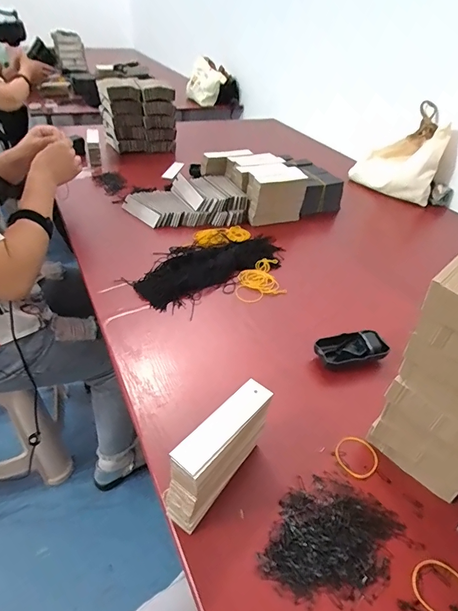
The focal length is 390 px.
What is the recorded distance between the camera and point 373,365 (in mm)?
577

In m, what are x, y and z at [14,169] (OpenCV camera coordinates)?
(-0.495, -0.313, 0.895)

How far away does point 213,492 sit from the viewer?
1.323 ft

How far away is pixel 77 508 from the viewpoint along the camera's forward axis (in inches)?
43.70

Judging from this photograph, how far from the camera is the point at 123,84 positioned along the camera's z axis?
1112mm

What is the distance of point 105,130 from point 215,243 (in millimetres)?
645

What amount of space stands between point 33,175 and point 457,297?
0.70 m

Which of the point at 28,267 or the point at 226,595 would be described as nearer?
the point at 226,595

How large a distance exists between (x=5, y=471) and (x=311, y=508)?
38.16 inches

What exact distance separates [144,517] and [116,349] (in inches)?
28.94

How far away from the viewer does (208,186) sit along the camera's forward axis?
36.11 inches

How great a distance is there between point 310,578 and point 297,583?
0.01 meters

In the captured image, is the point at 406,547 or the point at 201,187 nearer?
the point at 406,547

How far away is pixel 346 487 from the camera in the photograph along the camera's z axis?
0.44 meters

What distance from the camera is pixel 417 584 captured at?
36.8cm

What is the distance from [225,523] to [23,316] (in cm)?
67.7

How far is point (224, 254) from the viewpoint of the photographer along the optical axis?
747 millimetres

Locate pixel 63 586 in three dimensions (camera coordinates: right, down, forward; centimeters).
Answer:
(-41.0, 69.5, 96.1)

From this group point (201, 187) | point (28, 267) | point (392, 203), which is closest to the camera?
point (28, 267)

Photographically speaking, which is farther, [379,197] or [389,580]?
[379,197]

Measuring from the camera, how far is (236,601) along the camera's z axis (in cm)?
34.9

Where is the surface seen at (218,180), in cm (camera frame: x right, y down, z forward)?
(-2.4, -30.0, 93.5)

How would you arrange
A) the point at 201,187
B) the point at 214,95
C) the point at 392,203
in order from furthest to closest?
the point at 214,95
the point at 392,203
the point at 201,187
